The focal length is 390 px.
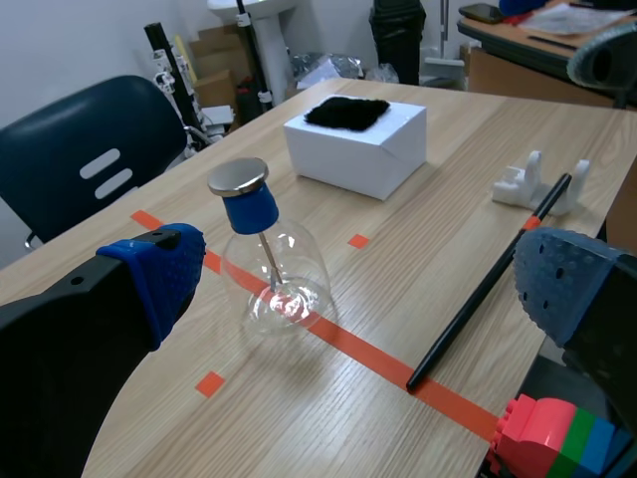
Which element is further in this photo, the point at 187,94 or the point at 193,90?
the point at 193,90

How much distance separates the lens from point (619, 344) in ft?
0.27

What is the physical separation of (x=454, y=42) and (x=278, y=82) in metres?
1.07

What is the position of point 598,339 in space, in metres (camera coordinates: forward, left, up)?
(0.088, -0.063, -0.021)

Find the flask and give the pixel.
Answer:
(271,284)

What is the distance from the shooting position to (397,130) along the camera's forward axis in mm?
463

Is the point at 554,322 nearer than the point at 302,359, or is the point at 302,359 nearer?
the point at 554,322

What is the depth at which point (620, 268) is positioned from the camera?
0.08m

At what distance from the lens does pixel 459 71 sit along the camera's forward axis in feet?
7.92

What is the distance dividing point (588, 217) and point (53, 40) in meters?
2.10

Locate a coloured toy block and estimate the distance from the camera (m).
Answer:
(542,451), 0.220 m

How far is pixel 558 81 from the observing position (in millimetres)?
830

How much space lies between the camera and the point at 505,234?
1.367 feet

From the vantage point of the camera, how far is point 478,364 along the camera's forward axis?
1.025ft

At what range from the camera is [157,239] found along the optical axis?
101mm

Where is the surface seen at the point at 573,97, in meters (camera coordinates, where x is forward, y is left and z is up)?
(0.808, -0.525, 0.311)

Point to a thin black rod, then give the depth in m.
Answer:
(487, 285), 0.350 m

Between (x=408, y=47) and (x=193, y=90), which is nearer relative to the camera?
(x=193, y=90)

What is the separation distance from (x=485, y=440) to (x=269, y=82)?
7.671ft

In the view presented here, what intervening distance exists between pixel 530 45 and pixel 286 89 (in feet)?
5.87
